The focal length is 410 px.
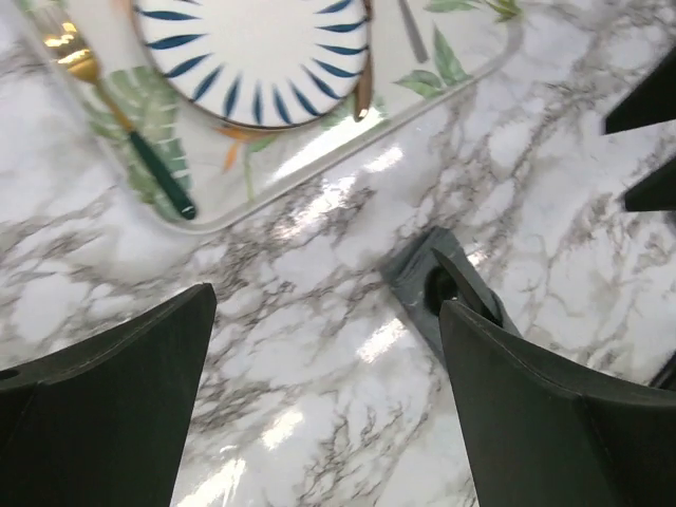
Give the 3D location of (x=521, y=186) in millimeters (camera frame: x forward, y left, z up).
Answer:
(458, -201, 80)

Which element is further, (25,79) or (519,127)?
(519,127)

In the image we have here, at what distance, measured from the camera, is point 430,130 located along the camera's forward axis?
429 mm

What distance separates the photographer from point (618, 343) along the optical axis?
1.577ft

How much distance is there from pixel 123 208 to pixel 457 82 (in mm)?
352

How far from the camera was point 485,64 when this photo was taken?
0.453m

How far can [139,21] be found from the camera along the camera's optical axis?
333mm

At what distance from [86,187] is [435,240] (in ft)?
0.997

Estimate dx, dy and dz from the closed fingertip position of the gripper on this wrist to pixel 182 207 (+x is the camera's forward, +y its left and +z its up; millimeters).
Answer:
(190, 124, 61)

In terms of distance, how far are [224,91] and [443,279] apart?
257mm

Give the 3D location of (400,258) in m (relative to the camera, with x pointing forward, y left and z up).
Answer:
(0.406, -0.059, 0.000)

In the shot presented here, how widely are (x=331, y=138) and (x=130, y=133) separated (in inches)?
6.76

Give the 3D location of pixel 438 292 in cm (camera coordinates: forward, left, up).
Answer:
(38.8, -9.2, -3.1)

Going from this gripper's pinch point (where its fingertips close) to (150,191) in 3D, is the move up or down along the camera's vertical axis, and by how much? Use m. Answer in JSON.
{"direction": "up", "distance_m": 0.074}

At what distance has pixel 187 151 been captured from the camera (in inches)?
13.79

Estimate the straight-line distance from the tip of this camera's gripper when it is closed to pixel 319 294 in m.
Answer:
0.231

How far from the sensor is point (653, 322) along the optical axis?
49.9 cm

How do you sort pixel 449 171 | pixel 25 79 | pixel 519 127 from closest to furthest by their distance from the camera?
pixel 25 79
pixel 449 171
pixel 519 127

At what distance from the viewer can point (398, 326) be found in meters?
0.400

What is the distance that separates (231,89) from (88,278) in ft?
0.641

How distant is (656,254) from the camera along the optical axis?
1.674ft

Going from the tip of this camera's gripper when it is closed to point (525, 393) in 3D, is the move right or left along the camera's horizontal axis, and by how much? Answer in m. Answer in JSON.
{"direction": "right", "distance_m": 0.044}

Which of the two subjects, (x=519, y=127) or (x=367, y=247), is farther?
(x=519, y=127)

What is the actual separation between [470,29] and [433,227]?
9.11 inches

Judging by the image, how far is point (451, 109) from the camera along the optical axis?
1.442 feet

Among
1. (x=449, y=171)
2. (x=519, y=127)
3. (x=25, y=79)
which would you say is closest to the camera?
(x=25, y=79)

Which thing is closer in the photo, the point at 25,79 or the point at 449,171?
the point at 25,79
